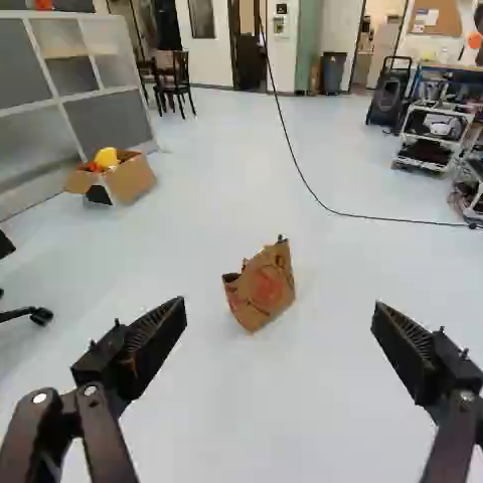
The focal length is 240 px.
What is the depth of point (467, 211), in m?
1.823
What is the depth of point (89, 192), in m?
1.834
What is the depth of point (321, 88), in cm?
662.3
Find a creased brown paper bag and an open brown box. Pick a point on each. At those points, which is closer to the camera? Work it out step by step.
Creased brown paper bag: pixel (262, 290), depth ≈ 107.5 cm
Open brown box: pixel (131, 180), depth ≈ 189.8 cm
Compare the depths: 107.5 < 189.8
Answer: creased brown paper bag
